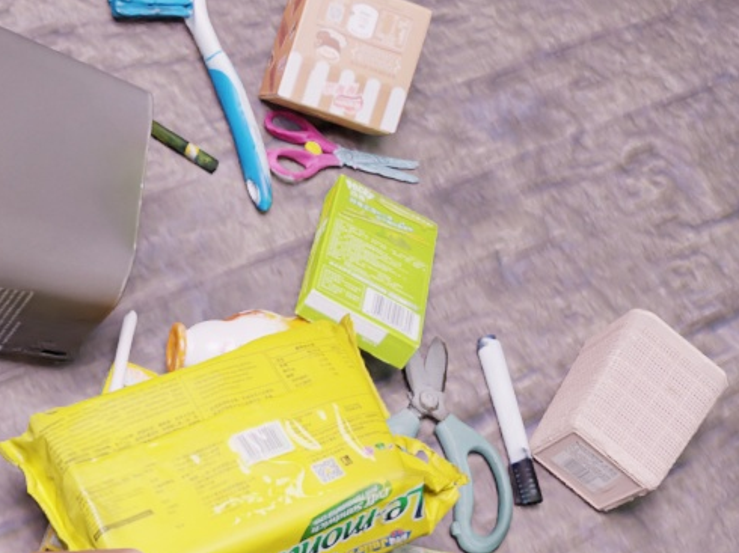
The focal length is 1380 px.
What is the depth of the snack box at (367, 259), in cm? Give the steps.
Opposite edges: (340, 176), (401, 367)
True size across the line of sight ≈ 14.3 cm
Size in the image = sqrt((401 - 340)^2 + (367 - 176)^2) = 201 px
Depth = focal length * true size / size in the image = 1380 * 14.3 / 201 = 98.2 cm
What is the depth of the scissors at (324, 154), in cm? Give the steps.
Opposite edges: (263, 119), (418, 181)
True size across the line of sight ≈ 12.8 cm
Size in the image = sqrt((418 - 263)^2 + (181 - 119)^2) = 167 px
Depth = focal length * true size / size in the image = 1380 * 12.8 / 167 = 105.8 cm
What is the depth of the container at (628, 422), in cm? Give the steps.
Opposite edges: (678, 333), (571, 490)
True size across the line of sight ≈ 13.8 cm
Size in the image = sqrt((678 - 571)^2 + (490 - 333)^2) = 190 px
Depth = focal length * true size / size in the image = 1380 * 13.8 / 190 = 100.2 cm
